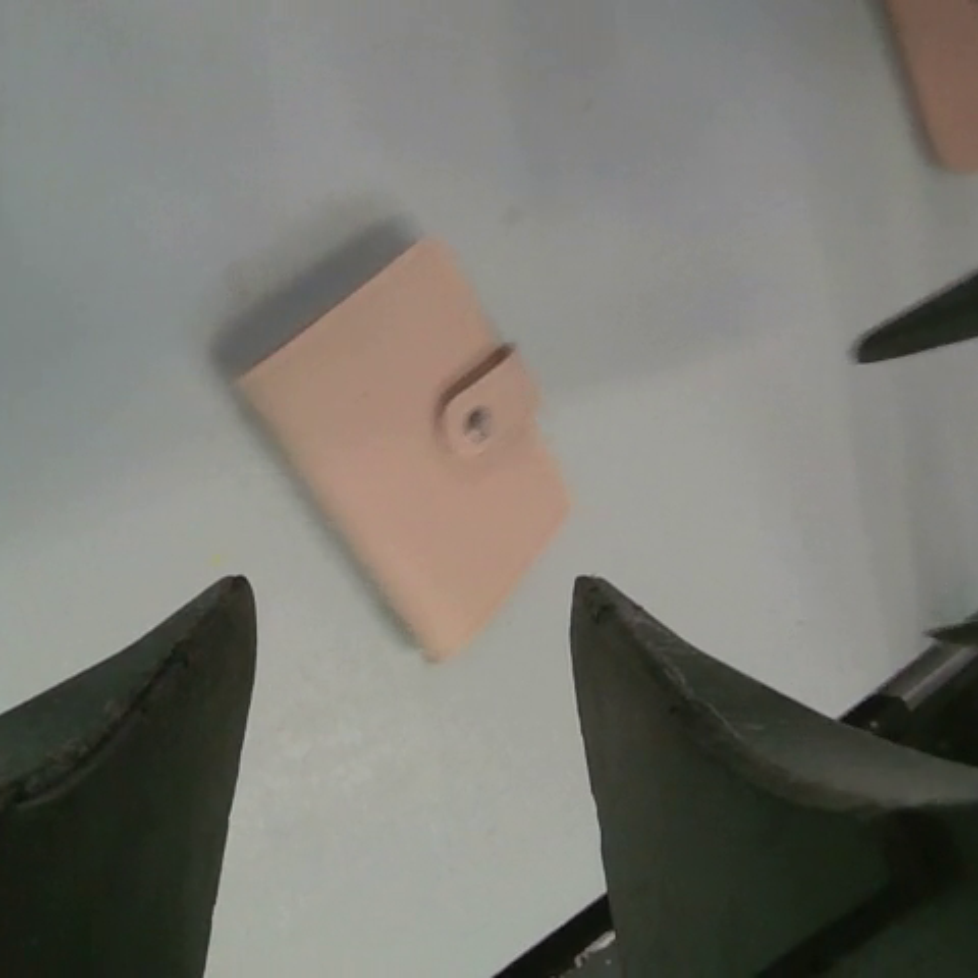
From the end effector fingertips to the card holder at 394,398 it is 10.8 cm.
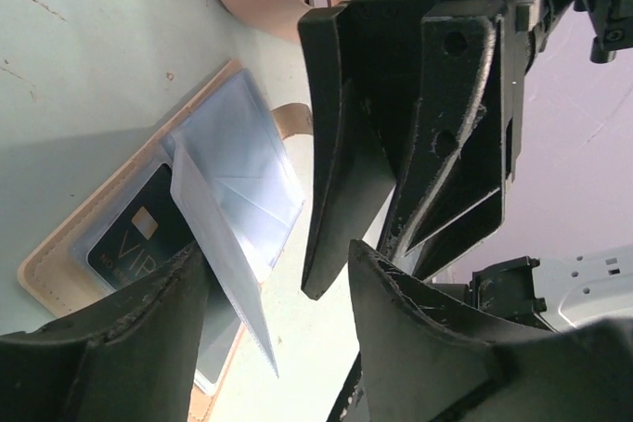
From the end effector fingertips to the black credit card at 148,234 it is 5.1 cm.
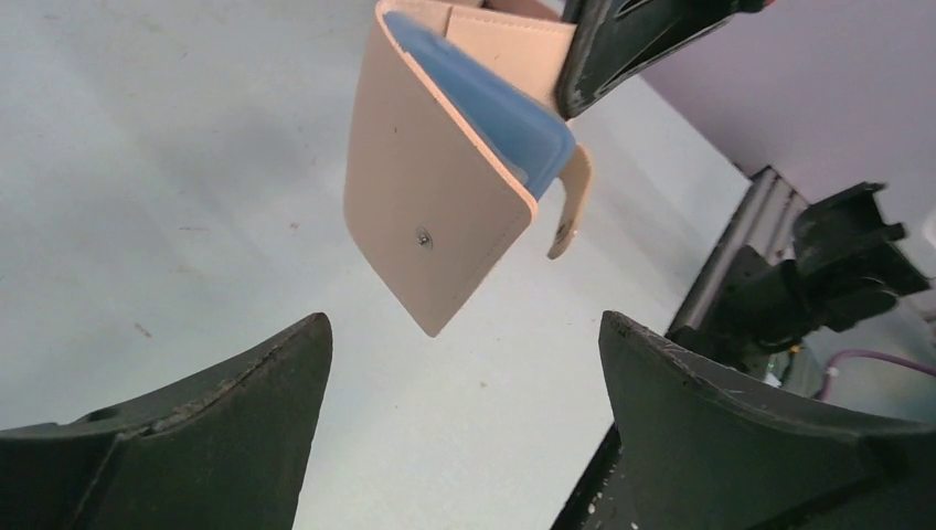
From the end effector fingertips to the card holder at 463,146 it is 6.0 cm.
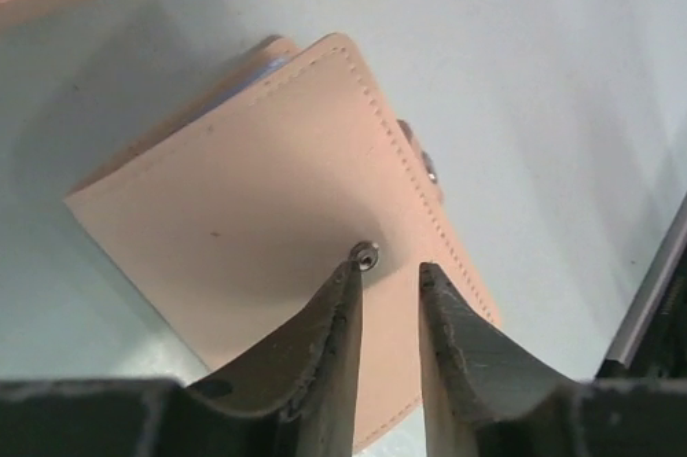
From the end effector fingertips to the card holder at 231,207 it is 4.2 cm.
